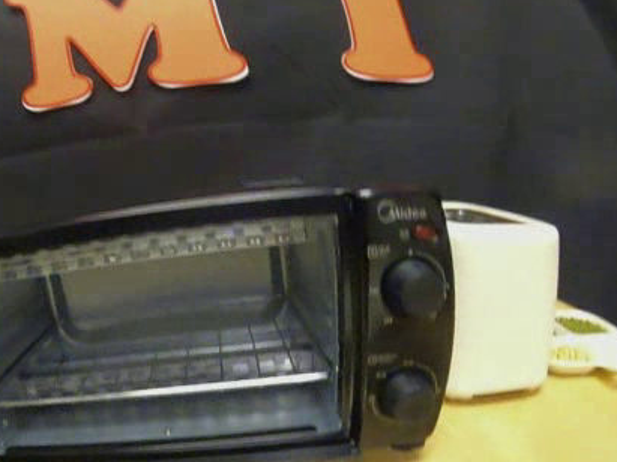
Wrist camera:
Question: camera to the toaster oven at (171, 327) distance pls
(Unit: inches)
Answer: around 17.3 in

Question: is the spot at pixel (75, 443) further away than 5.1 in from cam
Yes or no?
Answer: yes

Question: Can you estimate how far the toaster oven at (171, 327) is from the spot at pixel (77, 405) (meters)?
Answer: around 0.157 m

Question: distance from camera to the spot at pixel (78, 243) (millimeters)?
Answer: around 239 mm

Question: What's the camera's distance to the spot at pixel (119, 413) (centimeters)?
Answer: around 29.1 cm

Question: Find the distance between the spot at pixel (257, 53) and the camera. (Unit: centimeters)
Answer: around 69.6 cm

